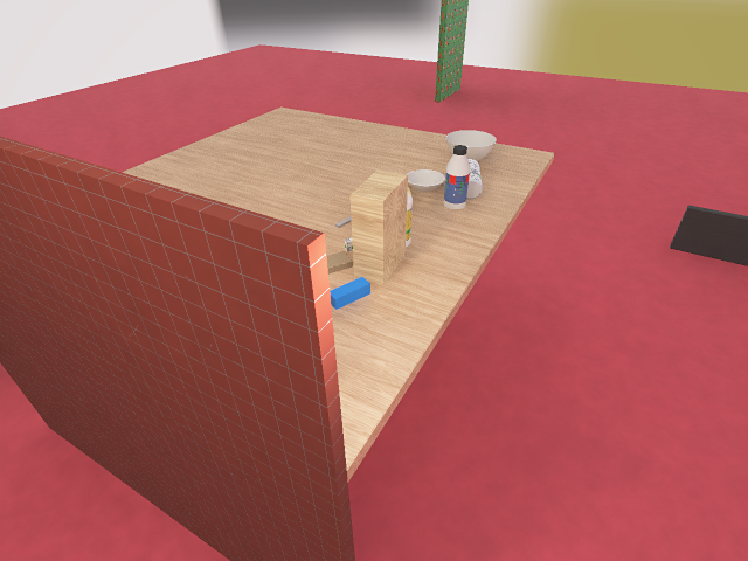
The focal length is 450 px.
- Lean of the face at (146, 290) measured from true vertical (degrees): 0°
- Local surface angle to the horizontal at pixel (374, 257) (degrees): 90°
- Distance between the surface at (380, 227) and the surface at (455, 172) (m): 0.342m
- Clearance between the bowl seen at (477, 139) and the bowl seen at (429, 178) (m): 0.127m
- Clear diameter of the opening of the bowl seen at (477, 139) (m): 0.140m
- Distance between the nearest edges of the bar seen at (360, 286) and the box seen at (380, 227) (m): 0.020m
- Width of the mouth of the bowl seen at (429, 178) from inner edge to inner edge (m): 0.093m
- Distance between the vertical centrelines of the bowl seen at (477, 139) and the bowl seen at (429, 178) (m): 0.246m
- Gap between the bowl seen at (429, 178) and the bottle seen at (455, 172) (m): 0.036m
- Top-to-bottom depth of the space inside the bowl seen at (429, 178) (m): 0.024m
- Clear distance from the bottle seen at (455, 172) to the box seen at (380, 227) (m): 0.229m
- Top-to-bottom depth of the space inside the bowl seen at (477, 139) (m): 0.056m
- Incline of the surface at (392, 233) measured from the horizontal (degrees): 90°
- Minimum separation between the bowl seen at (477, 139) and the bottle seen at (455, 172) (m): 0.203m
